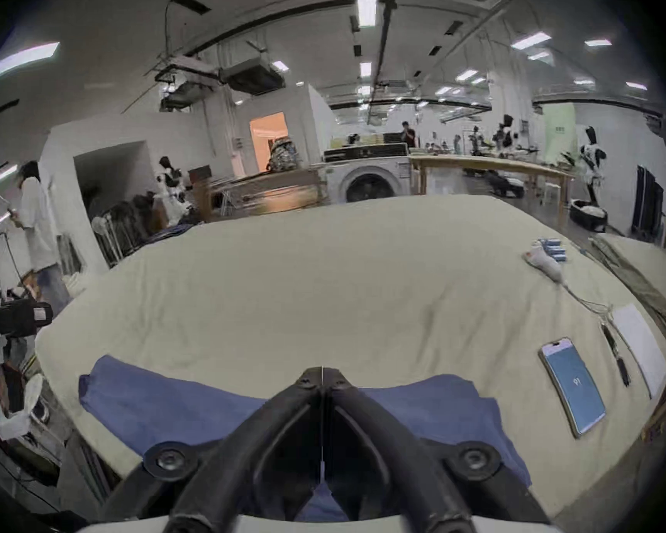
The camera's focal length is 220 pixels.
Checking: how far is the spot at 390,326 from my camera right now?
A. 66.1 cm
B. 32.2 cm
B
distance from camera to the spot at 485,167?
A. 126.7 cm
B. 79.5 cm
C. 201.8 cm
A
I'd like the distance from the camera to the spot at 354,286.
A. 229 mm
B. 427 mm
B
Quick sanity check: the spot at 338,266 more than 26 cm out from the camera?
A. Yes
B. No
A
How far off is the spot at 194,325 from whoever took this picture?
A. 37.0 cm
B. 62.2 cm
A
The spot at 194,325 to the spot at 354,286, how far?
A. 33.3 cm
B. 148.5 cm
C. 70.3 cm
A
